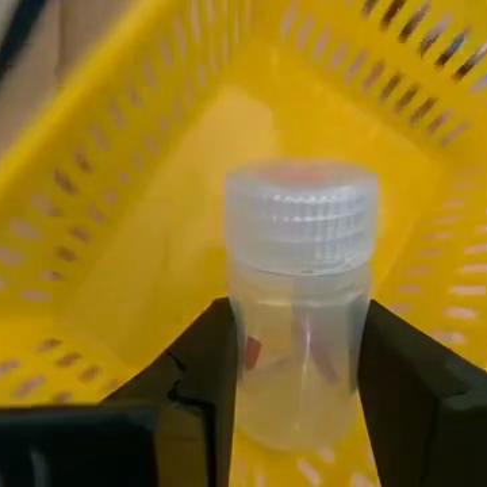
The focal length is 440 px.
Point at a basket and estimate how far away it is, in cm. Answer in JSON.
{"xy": [119, 259], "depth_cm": 14.1}
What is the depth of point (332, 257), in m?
0.09
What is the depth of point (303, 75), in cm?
17.1
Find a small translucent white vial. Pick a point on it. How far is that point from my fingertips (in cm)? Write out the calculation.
Where the fingertips would meet: pixel (291, 324), depth ≈ 11.0 cm
Small translucent white vial: pixel (299, 203), depth ≈ 8.8 cm
Ahead = object depth − fingertip depth = 8.8 − 11.0 = -2.2 cm
Right of the fingertips ≈ 0.0 cm
Down from the fingertips ≈ -2.8 cm
Straight-line distance = √(ahead² + right² + down²) = √((-2.2)² + 0.0² + (-2.8)²) = 3.6 cm
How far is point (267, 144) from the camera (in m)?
0.16
